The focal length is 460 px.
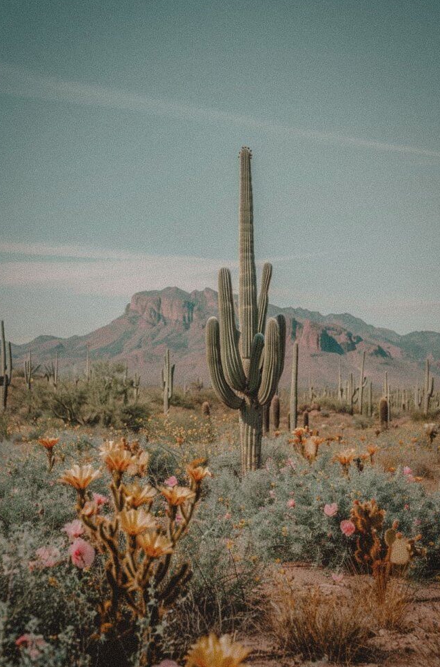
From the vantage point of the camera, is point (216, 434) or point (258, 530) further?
point (216, 434)

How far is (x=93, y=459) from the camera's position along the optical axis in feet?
20.9

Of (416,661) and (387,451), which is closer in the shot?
(416,661)

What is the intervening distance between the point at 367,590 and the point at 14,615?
2.52m

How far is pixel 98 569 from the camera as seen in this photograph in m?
2.86

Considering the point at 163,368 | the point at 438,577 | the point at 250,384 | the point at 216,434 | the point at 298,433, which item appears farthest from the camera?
the point at 163,368

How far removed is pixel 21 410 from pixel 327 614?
16233 mm

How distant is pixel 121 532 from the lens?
132 inches

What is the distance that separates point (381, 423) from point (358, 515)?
44.6 feet

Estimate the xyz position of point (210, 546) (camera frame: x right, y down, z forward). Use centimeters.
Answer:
(-7, 156, 337)

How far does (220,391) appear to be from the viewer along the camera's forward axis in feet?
23.7

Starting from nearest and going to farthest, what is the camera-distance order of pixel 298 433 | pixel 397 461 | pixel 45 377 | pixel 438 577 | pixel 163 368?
1. pixel 438 577
2. pixel 298 433
3. pixel 397 461
4. pixel 163 368
5. pixel 45 377

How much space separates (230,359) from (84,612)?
5.11m

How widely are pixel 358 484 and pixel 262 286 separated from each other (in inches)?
171

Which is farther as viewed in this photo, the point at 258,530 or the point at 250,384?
the point at 250,384

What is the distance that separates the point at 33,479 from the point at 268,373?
11.6 feet

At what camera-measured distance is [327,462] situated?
21.8 ft

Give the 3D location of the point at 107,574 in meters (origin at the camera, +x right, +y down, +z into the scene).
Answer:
(-0.51, 1.09, 2.09)

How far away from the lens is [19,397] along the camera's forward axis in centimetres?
1813

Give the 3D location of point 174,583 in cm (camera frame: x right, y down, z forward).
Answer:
(-21, 119, 219)

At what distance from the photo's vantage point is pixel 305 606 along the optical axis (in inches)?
115

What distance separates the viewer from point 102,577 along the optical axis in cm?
265

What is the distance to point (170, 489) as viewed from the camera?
2233 mm
